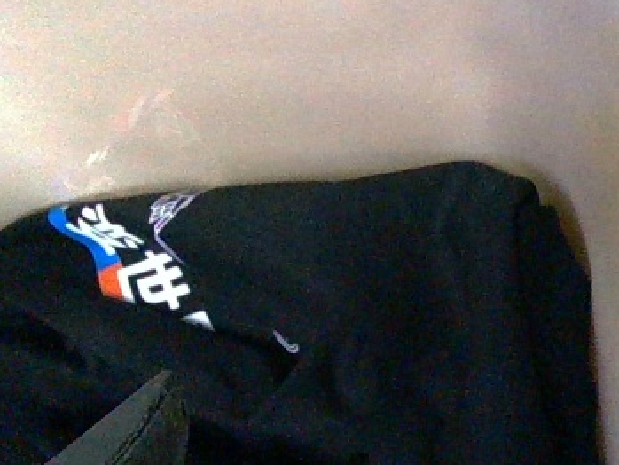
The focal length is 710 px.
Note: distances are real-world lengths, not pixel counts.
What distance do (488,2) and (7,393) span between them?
0.248m

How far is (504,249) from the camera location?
0.231m

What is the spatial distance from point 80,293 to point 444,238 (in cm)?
15.5

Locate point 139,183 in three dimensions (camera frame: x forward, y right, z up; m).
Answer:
(0.324, -0.074, 0.022)

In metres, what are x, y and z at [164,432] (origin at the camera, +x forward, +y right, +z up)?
(0.097, -0.019, -0.026)

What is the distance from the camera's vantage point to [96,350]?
0.291m

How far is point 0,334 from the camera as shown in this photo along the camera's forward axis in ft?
1.022

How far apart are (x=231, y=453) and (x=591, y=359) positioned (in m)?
0.133

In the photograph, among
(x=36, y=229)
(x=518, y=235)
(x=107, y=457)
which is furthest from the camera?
(x=36, y=229)

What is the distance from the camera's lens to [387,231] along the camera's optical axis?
0.261 meters

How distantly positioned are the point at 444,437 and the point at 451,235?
6.9 cm

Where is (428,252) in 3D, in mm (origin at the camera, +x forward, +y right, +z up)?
(250, 43, -7)

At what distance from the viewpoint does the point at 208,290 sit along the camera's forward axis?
28.6cm

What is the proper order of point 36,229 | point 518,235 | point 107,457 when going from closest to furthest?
point 107,457, point 518,235, point 36,229

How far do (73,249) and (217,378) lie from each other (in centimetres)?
8.7

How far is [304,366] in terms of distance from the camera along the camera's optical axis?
0.263 meters

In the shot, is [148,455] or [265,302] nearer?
[148,455]

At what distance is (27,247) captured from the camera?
1.050ft

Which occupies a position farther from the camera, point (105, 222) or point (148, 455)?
point (105, 222)

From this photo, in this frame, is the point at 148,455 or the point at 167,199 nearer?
the point at 148,455

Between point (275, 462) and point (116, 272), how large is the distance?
0.103 metres

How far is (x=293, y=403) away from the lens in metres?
0.259

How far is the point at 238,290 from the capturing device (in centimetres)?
28.0
